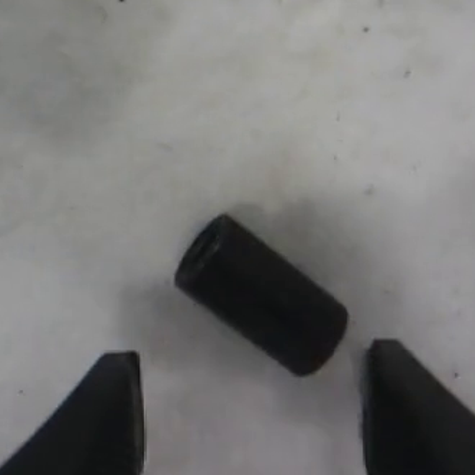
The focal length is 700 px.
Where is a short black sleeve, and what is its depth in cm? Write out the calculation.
Pixel: (262, 294)
Edges: (191, 242), (334, 350)
Size in pixels = √((334 - 191)² + (350 - 242)²) = 179 px
Actual size ≈ 4.0 cm
Depth = focal length · actual size / size in pixels = 700 · 4.0 / 179 = 15.6 cm
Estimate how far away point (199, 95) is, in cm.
15.1
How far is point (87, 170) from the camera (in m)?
0.15
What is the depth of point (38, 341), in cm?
16.8
